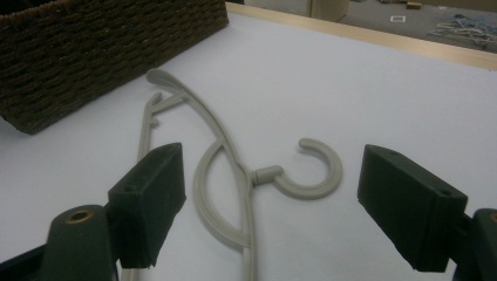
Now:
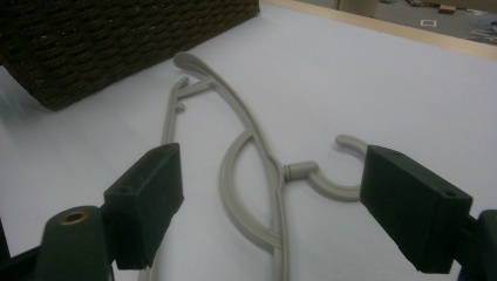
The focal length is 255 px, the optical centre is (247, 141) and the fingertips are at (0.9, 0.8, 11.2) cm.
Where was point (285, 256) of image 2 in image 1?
[254, 254]
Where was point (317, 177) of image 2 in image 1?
[282, 179]
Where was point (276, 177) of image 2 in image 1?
[244, 182]
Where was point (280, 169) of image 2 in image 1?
[248, 174]
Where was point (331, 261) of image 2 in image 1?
[295, 255]
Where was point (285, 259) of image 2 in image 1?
[253, 257]
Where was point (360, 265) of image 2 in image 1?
[322, 256]
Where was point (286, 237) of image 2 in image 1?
[254, 237]
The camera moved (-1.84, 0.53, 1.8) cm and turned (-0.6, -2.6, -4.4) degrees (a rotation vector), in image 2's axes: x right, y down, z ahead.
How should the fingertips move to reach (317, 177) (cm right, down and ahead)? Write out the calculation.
In image 1: (282, 179)
Lens distortion: small
Corrected for the turn = (282, 179) rotated by (0.6, 2.6, 4.4) degrees = (291, 180)
Disparity in x = 291 - 317 = -26 px
Pixels from centre = 291 - 247 = 44 px
Depth = (focal length × move right - pixels from centre × move ahead) / disparity = (255 × (-1.84) - 44 × 1.8) / (-26) = (-469.2 - 79.2) / (-26) = -548.4 / (-26) = 21.1 cm
Right of the camera = (x - centre x) × depth / focal length = (317 - 247) × 21.1 / 255 = 5.8 cm
Down from the camera = (y - centre y) × depth / focal length = (177 - 141) × 21.1 / 255 = 3.0 cm
From the fingertips = (right, down, depth) - fingertips = (5.8, 3.0, 21.1) - (0.9, 0.8, 11.2) = (4.9, 2.2, 9.9) cm
Between the fingers? no
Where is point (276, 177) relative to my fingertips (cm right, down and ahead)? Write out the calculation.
In image 1: (244, 182)
Lens distortion: small
Corrected for the turn = (244, 182) rotated by (0.6, 2.6, 4.4) degrees = (253, 179)
Disparity in x = 253 - 276 = -23 px
Pixels from centre = 253 - 247 = 6 px
Depth = (focal length × move right - pixels from centre × move ahead) / disparity = (255 × (-1.84) - 6 × 1.8) / (-23) = (-469.2 - 10.8) / (-23) = -480 / (-23) = 20.9 cm
Right of the camera = (x - centre x) × depth / focal length = (276 - 247) × 20.9 / 255 = 2.4 cm
Down from the camera = (y - centre y) × depth / focal length = (177 - 141) × 20.9 / 255 = 3.0 cm
From the fingertips = (right, down, depth) - fingertips = (2.4, 3.0, 20.9) - (0.9, 0.8, 11.2) = (1.5, 2.2, 9.7) cm
Between the fingers? no
